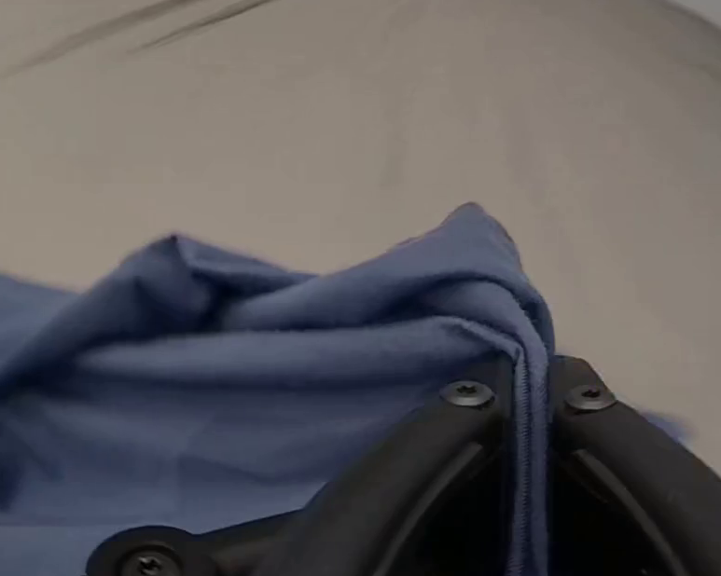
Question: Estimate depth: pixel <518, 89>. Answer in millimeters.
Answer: 483 millimeters

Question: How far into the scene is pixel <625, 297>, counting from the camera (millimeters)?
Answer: 327 millimeters

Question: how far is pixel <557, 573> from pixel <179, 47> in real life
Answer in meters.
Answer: 0.439 meters

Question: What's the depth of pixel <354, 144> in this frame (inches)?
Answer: 14.7 inches

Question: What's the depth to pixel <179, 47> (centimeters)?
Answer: 40.5 centimeters

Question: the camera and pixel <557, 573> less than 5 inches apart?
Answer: yes

